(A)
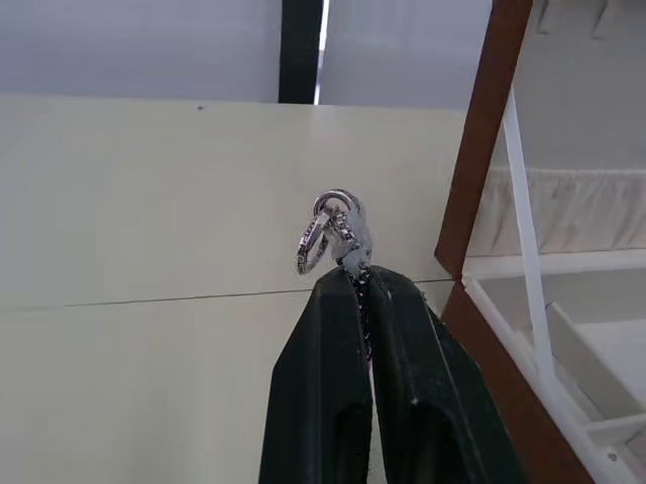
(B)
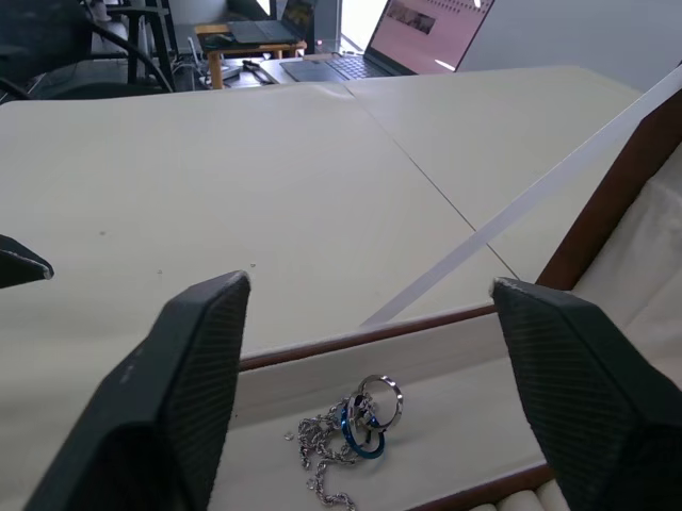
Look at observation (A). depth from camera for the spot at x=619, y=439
From the lens, the spot at x=619, y=439 is about 0.200 m away.
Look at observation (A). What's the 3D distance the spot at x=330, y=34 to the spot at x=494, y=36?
The spot at x=330, y=34 and the spot at x=494, y=36 sit about 0.645 m from each other.
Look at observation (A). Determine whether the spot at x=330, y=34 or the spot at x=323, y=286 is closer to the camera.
Comparing the spot at x=330, y=34 with the spot at x=323, y=286, the nearer to the camera is the spot at x=323, y=286.
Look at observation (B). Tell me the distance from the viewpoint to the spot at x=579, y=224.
Seen from the camera, the spot at x=579, y=224 lies at a depth of 0.167 m.
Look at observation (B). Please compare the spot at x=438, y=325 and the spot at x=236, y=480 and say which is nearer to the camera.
In the comparison between the spot at x=438, y=325 and the spot at x=236, y=480, the closer to the camera is the spot at x=236, y=480.
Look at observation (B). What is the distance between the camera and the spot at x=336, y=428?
The range from the camera to the spot at x=336, y=428 is 0.160 m.
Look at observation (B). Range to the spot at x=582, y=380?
The spot at x=582, y=380 has a depth from the camera of 0.068 m.
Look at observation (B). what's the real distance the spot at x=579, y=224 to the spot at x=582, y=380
Between the spot at x=579, y=224 and the spot at x=582, y=380, the distance is 0.120 m.
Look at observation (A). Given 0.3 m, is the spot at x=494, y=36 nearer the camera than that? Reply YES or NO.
YES
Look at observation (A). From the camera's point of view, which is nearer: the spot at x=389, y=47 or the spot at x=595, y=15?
Of the spot at x=389, y=47 and the spot at x=595, y=15, nearest the camera position is the spot at x=595, y=15.
